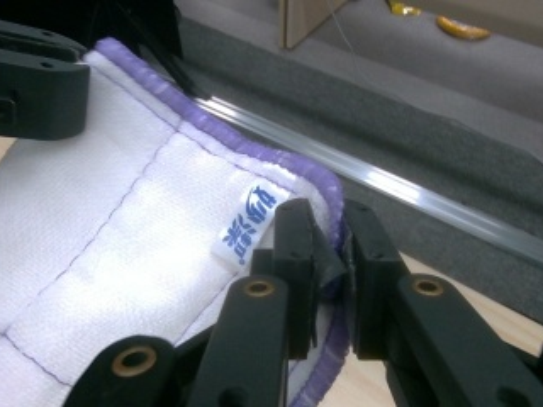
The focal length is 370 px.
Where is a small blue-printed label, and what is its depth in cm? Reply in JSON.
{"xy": [240, 236], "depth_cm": 9.9}
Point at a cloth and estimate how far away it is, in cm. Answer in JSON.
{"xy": [75, 263], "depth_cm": 10.2}
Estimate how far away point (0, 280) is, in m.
0.100
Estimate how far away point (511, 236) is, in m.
1.092
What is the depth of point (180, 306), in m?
0.097
